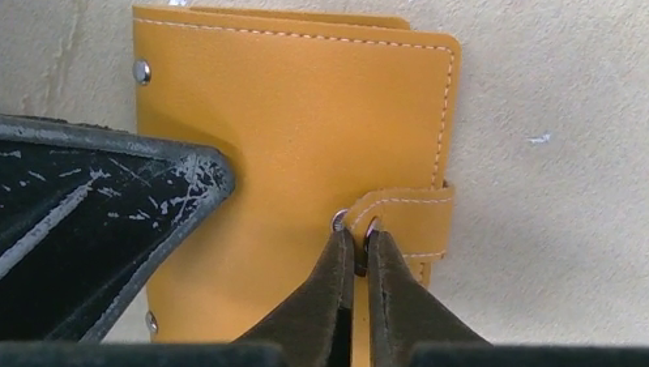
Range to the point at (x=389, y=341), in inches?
3.1 in
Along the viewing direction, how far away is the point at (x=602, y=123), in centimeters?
16.1 cm
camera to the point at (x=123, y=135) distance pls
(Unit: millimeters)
121 mm
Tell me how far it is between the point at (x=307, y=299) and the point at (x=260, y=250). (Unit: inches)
2.4 in
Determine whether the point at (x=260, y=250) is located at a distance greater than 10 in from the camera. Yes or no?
no
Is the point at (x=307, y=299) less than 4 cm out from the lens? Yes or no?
no
